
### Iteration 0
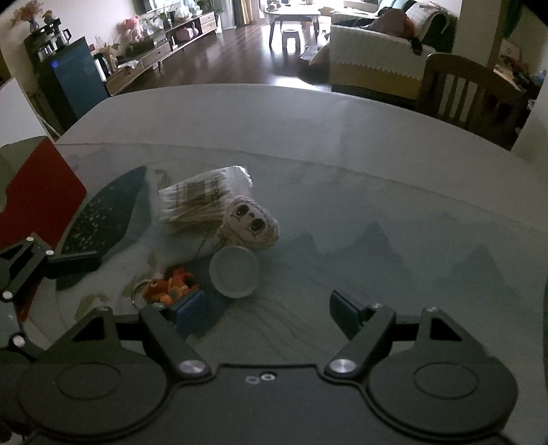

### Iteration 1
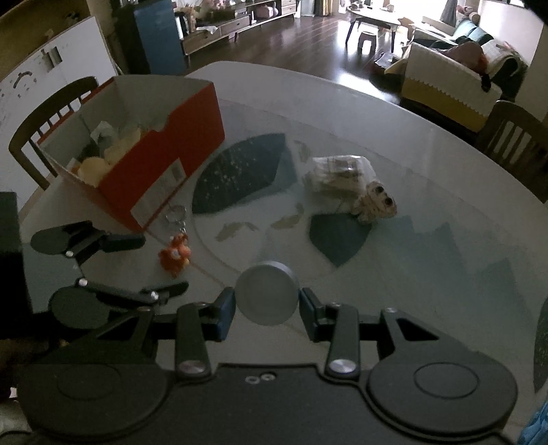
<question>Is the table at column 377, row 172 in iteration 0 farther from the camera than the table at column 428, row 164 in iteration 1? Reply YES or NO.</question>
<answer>NO</answer>
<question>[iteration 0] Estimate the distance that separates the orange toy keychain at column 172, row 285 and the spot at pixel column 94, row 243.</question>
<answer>13.3 cm</answer>
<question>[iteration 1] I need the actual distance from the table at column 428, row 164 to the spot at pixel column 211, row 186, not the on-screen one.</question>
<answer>34.4 cm</answer>
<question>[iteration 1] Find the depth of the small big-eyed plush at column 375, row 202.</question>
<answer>28.1 cm</answer>
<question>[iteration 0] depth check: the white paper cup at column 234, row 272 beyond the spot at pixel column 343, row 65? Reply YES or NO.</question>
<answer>NO</answer>
